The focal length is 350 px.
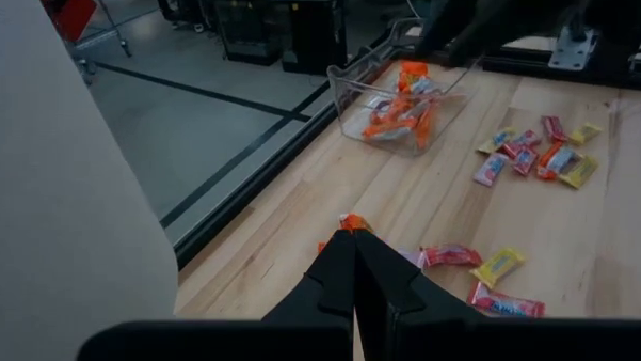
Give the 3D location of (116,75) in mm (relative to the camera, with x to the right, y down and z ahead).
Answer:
(-1866, -961, 3121)

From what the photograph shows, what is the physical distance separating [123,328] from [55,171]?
0.352ft

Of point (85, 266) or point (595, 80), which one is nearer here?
point (85, 266)

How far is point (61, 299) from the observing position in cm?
11.7

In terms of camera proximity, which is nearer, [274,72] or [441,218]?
[441,218]

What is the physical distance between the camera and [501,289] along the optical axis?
0.339 meters

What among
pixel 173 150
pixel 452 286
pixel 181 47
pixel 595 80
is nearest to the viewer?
pixel 452 286

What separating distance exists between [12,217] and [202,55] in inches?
137.16

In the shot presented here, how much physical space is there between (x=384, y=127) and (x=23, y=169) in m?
0.470

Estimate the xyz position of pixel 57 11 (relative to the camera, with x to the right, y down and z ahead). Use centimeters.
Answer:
(-218.0, -139.9, 281.3)

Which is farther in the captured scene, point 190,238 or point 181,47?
point 181,47

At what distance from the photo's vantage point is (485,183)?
44.4cm

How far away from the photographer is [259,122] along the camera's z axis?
7.283 feet

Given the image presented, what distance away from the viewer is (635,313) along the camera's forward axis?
1.012 feet

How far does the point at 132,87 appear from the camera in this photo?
2878mm

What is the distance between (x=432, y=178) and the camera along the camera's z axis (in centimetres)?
46.6

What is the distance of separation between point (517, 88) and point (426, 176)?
0.288 meters

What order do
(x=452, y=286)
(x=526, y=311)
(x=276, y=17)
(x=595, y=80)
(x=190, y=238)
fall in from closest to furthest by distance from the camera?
(x=526, y=311) → (x=452, y=286) → (x=190, y=238) → (x=595, y=80) → (x=276, y=17)

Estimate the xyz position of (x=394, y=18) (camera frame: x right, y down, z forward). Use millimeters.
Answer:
(652, -1430, 3079)

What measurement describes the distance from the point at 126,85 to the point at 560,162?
3253mm

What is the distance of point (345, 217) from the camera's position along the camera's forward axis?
427 millimetres

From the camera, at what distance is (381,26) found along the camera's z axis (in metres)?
2.995

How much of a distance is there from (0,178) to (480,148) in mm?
507
